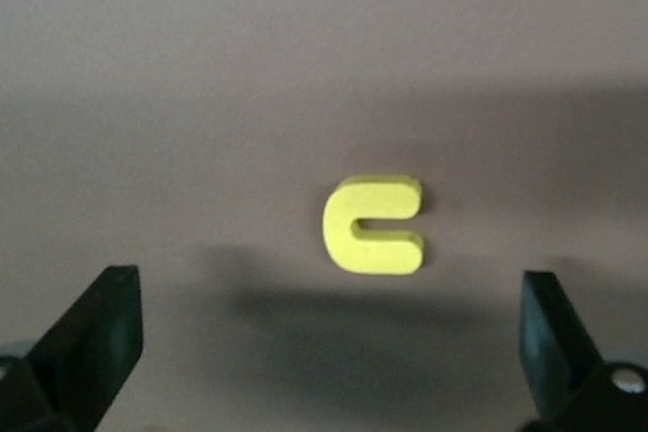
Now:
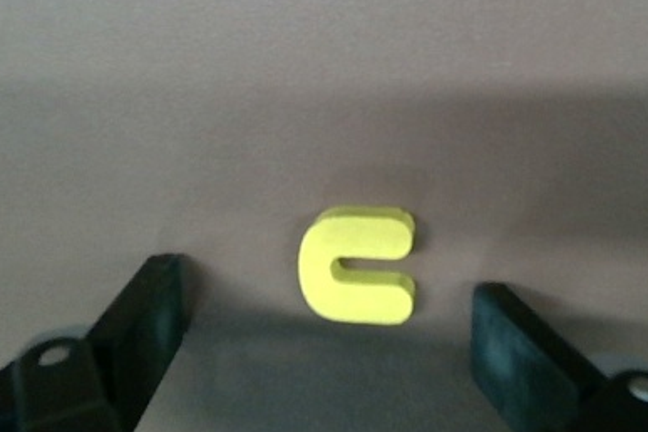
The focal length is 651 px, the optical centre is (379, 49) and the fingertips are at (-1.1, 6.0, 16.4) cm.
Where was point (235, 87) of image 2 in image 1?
[263, 76]
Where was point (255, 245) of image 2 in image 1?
[284, 211]
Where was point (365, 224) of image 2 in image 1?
[379, 190]
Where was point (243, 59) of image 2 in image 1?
[270, 52]
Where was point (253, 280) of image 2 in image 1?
[283, 239]
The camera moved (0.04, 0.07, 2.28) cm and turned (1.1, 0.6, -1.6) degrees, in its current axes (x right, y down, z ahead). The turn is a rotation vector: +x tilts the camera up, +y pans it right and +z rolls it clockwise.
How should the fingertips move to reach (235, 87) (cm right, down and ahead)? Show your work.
Same point in image 1: (263, 76)
Lens distortion: small
Without the rotation = (263, 76) rotated by (-1.1, -0.6, 1.6) degrees = (255, 85)
Parallax in x = 255 − 235 = 20 px
Pixels from centre = 255 − 379 = -124 px
Depth = (focal length × move right − pixels from centre × move ahead) ÷ parallax = (651 × 0.04 − (-124) × 2.28) ÷ 20 = (26.04 − (-282.72)) ÷ 20 = 308.76 ÷ 20 = 15.4 cm
Right of the camera = (x − centre x) × depth ÷ focal length = (235 − 379) × 15.4 ÷ 651 = -3.4 cm
Down from the camera = (y − centre y) × depth ÷ focal length = (87 − 49) × 15.4 ÷ 651 = 0.9 cm
From the fingertips = (right, down, depth) − fingertips = (-3.4, 0.9, 15.4) − (-1.1, 6.0, 16.4) = (-2.3, -5.1, -1.0) cm
Between the fingers? no
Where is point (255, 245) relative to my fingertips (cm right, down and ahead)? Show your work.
Same point in image 1: (284, 211)
Lens distortion: small
Without the rotation = (284, 211) rotated by (-1.1, -0.6, 1.6) degrees = (272, 222)
Parallax in y = 222 − 245 = -23 px
Pixels from centre = 222 − 49 = 173 px
Depth = (focal length × move down − pixels from centre × move ahead) ÷ parallax = (651 × 0.07 − 173 × 2.28) ÷ (-23) = (45.57 − 394.44) ÷ (-23) = -348.87 ÷ (-23) = 15.2 cm
Right of the camera = (x − centre x) × depth ÷ focal length = (255 − 379) × 15.2 ÷ 651 = -2.9 cm
Down from the camera = (y − centre y) × depth ÷ focal length = (245 − 49) × 15.2 ÷ 651 = 4.6 cm
From the fingertips = (right, down, depth) − fingertips = (-2.9, 4.6, 15.2) − (-1.1, 6.0, 16.4) = (-1.8, -1.4, -1.2) cm
Between the fingers? maybe
